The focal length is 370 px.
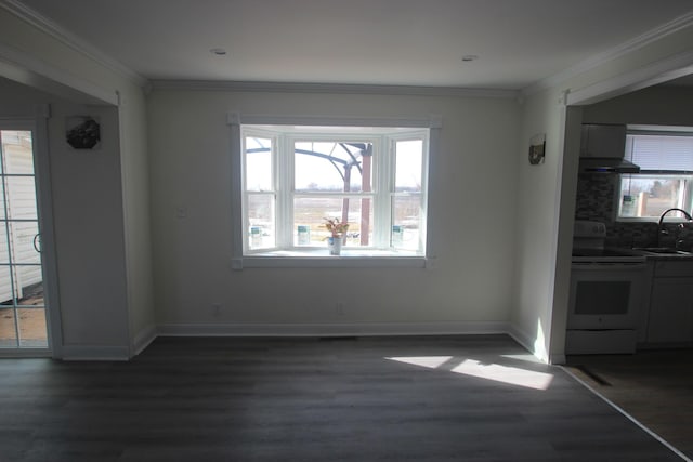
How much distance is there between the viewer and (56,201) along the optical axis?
10.3 feet

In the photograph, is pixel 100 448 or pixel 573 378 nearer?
pixel 100 448

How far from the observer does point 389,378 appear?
9.86ft

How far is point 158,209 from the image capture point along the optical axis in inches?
144

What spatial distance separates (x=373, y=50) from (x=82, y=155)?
2500 millimetres

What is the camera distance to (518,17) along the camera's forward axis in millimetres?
2104

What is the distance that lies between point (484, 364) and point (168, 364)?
2741mm

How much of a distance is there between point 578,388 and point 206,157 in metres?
3.76

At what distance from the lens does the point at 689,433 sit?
7.67 ft

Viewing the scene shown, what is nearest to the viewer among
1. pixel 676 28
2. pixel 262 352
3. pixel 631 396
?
pixel 676 28

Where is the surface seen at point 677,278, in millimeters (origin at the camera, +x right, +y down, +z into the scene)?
(3098, 446, 3496)

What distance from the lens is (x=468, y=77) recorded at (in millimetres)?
3277

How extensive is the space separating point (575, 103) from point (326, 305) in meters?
2.86

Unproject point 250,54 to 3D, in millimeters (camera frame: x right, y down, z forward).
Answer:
(-706, -1301, 2752)

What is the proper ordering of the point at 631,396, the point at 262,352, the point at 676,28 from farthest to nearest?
1. the point at 262,352
2. the point at 631,396
3. the point at 676,28

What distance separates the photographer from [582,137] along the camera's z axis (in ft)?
11.6

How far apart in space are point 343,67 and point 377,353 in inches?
99.3

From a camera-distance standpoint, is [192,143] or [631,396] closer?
[631,396]

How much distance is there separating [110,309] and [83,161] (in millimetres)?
1278

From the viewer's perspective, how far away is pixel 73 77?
2.50m

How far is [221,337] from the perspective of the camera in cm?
380

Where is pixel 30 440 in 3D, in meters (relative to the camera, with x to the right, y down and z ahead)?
(-1.88, 1.25, 2.23)

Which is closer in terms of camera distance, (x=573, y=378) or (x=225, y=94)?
(x=573, y=378)
